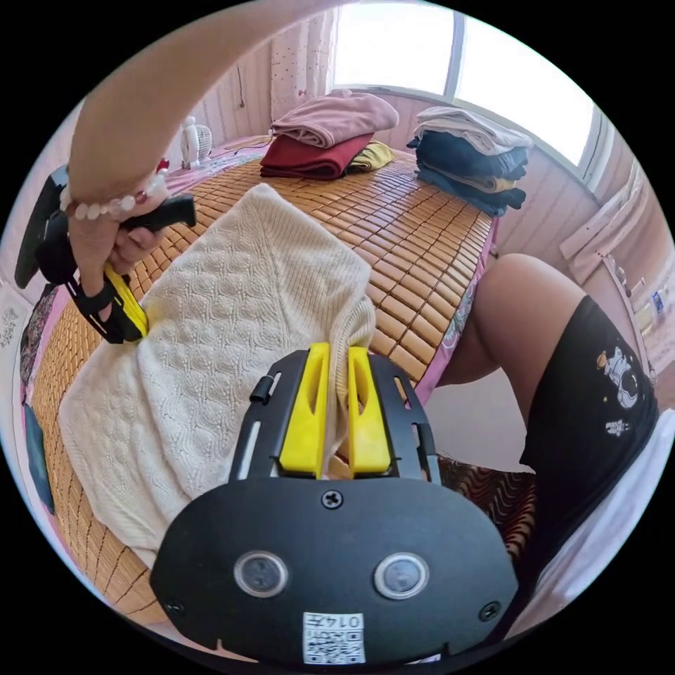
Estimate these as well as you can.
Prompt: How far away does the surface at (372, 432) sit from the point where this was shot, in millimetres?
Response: The camera is 72 millimetres from the surface at (372, 432).

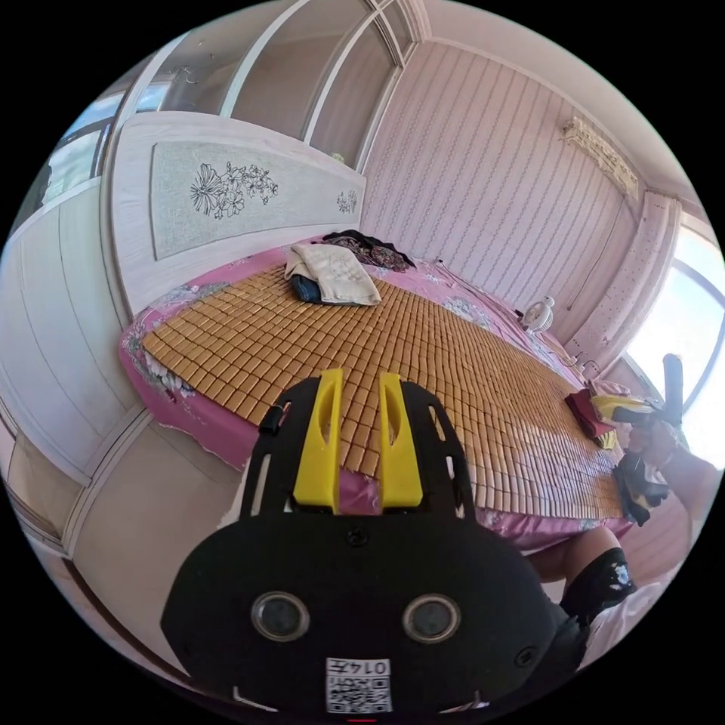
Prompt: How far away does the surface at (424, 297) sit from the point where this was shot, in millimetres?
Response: The camera is 969 millimetres from the surface at (424, 297).

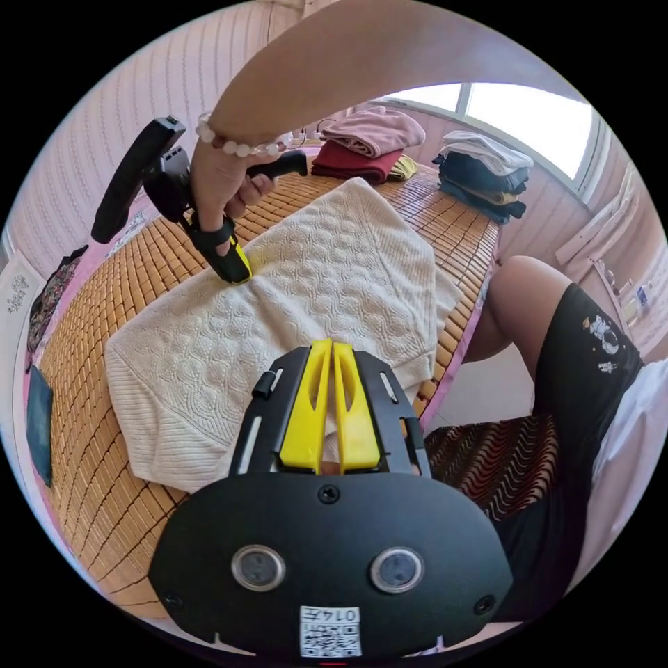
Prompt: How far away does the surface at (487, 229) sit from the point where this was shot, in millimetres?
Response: The camera is 442 millimetres from the surface at (487, 229).

